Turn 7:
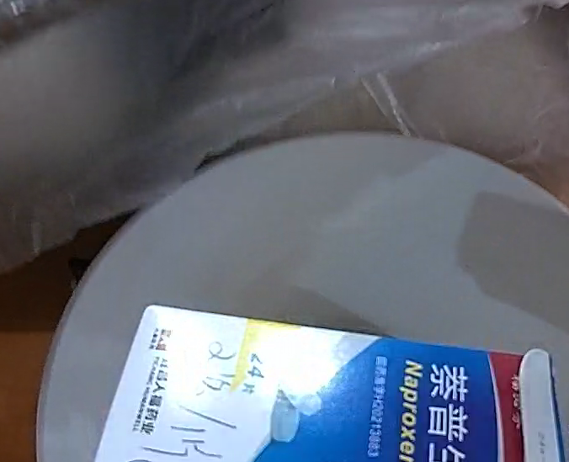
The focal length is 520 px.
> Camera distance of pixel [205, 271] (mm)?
237
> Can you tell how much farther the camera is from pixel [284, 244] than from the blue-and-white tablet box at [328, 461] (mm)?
188
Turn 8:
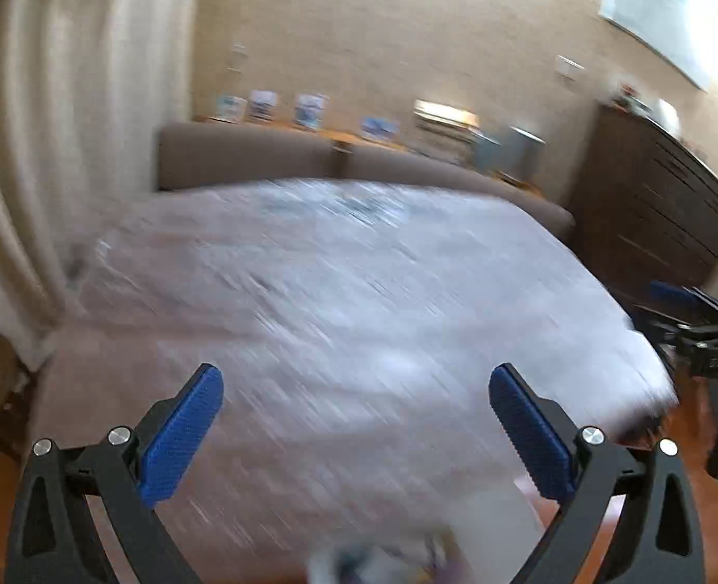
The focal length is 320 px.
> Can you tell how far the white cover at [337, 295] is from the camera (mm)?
285
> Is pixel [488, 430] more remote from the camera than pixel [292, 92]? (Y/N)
N
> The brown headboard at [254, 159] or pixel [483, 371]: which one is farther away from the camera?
brown headboard at [254, 159]
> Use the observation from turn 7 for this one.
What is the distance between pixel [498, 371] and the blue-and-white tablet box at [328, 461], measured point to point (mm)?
32
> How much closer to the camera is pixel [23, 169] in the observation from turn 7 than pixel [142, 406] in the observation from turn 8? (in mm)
78
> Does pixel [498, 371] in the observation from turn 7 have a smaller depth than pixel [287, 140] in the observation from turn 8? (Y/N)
Y
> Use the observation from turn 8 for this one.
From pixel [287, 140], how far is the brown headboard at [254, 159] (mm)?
162
